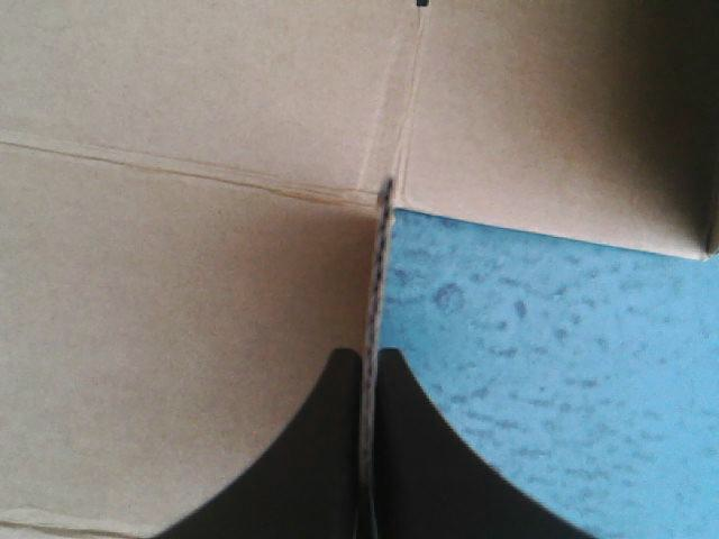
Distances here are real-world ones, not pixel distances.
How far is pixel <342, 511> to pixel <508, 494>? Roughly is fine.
about 0.02 m
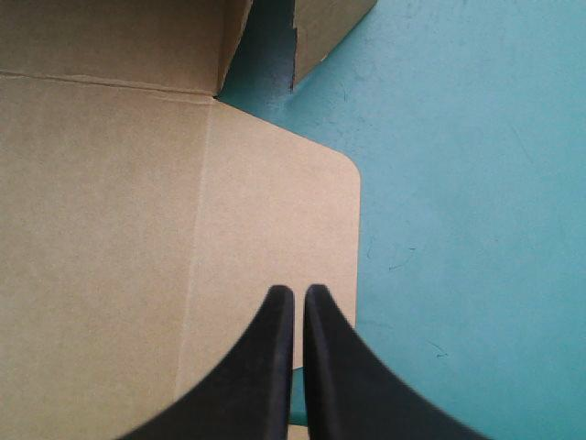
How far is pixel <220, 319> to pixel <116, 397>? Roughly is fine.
about 0.07 m
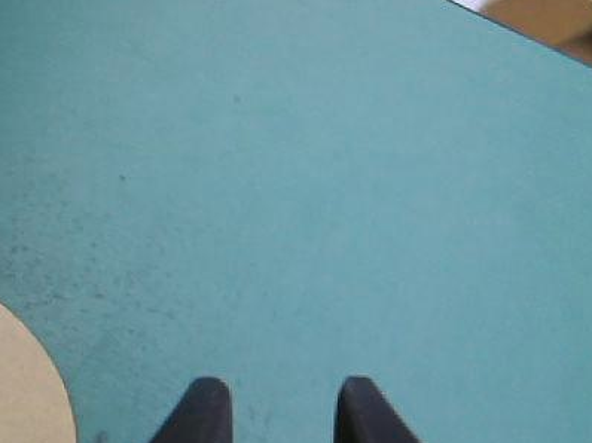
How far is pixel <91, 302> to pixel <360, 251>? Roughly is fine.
about 0.16 m
